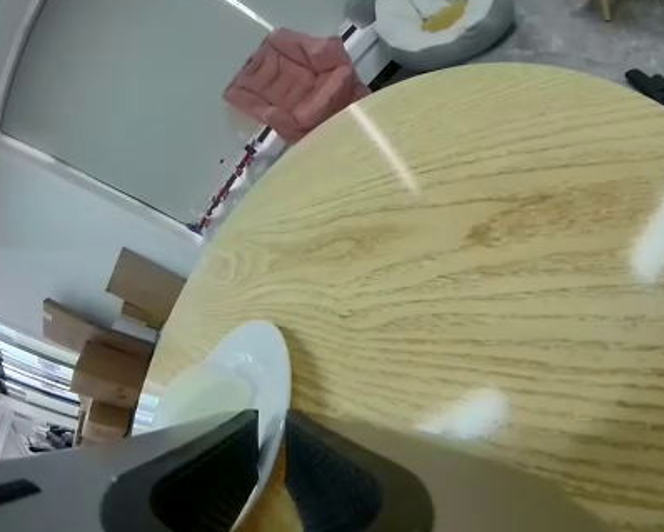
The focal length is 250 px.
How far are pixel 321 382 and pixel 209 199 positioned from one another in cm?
213.5

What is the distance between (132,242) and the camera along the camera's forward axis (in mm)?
1702

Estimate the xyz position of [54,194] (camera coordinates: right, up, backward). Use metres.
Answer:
(-2.108, 0.649, -1.212)

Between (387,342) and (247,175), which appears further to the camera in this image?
(247,175)

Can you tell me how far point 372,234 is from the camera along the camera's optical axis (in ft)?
0.457

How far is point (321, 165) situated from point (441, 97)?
0.374ft

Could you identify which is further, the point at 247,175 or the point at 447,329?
the point at 247,175

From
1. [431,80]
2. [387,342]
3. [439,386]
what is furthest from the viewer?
[431,80]

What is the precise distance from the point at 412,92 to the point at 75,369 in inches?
108.10

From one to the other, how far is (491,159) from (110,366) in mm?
2814

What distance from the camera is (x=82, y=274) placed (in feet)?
5.325

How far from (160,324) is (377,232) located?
2.810m

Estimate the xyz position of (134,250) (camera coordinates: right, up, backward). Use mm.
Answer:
(-1672, 166, -1744)

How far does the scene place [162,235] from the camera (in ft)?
5.865

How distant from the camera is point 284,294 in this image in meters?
0.168

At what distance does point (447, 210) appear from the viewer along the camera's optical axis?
11.3cm

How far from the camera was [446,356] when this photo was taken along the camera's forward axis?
0.274ft

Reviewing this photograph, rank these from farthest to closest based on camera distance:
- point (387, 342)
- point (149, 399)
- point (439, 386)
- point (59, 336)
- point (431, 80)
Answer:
1. point (59, 336)
2. point (149, 399)
3. point (431, 80)
4. point (387, 342)
5. point (439, 386)

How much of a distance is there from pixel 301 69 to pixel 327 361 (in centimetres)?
182.8

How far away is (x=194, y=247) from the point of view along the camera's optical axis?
1954mm

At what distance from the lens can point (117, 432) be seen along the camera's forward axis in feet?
5.329

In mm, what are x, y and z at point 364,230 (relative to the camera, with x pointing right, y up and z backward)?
(19, 20, -146)

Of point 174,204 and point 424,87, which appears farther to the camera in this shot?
point 174,204
